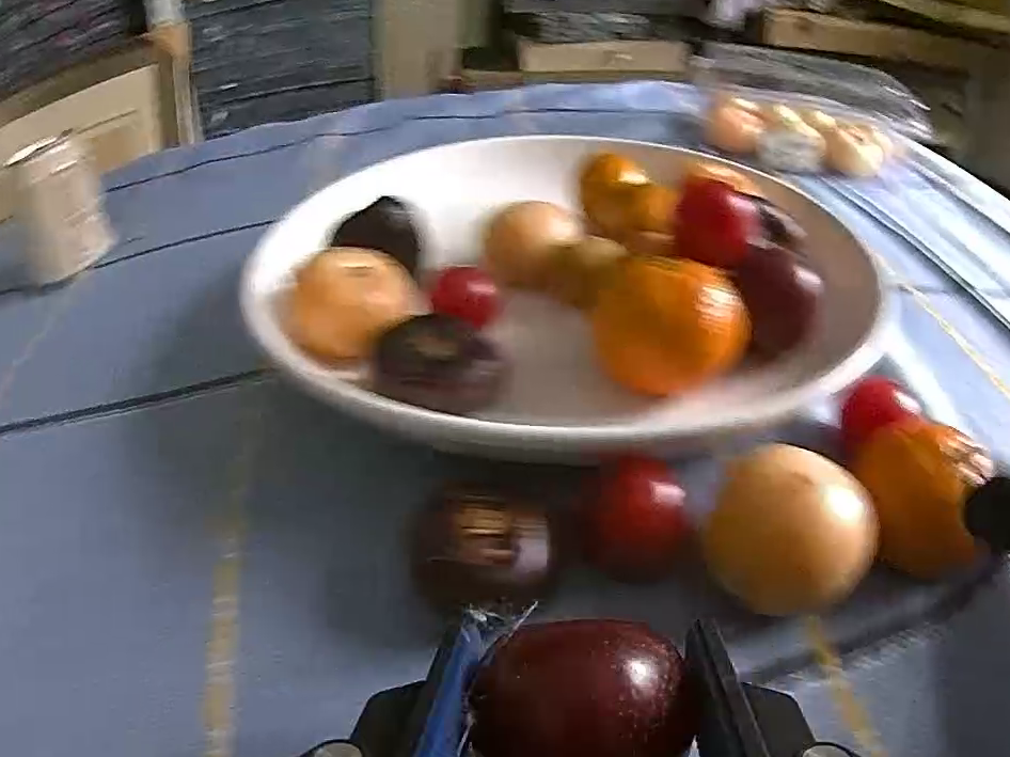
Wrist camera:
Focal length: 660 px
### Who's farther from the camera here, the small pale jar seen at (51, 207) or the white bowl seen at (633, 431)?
The small pale jar.

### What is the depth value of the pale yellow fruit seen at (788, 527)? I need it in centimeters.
15 centimeters.

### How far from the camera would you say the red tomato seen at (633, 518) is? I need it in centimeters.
16 centimeters.

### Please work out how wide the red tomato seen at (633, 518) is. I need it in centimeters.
3 centimeters.

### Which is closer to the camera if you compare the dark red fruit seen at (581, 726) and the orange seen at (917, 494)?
The dark red fruit.

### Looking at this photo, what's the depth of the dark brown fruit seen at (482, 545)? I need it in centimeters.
16 centimeters.

